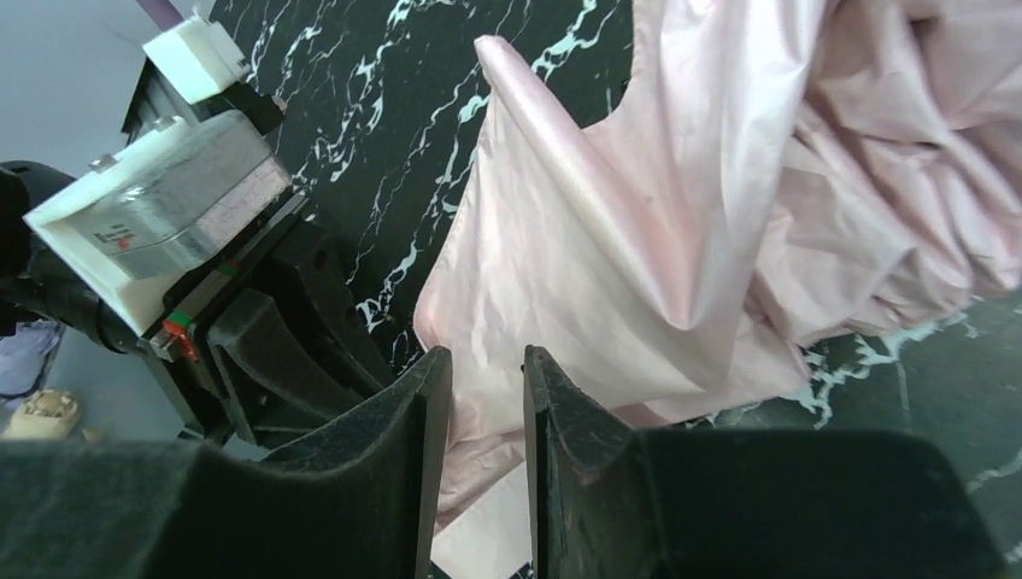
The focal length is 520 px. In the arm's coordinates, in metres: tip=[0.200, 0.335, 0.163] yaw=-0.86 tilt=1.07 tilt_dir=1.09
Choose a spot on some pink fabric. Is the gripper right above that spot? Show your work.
Pink fabric: at (757, 165)
Spot straight below the gripper: (571, 351)
Error right in the image ~ 0.071 m
Error up in the image ~ 0.049 m
Image right, in the arm's axes = (cos(yaw), sin(yaw)) = (cos(-0.86), sin(-0.86)) = (0.652, -0.758)
Image up, in the arm's axes = (-sin(yaw), cos(yaw)) = (0.758, 0.652)
Move = error right * image right + error up * image up = 0.071 * (0.652, -0.758) + 0.049 * (0.758, 0.652) = (0.083, -0.022) m
Target = tip + move = (0.200, 0.335) + (0.083, -0.022) = (0.283, 0.313) m
Length of the move = sqrt(0.083**2 + (-0.022)**2) = 0.086 m
Lined up (within 0.02 m)? 0.086 >= 0.02, so no
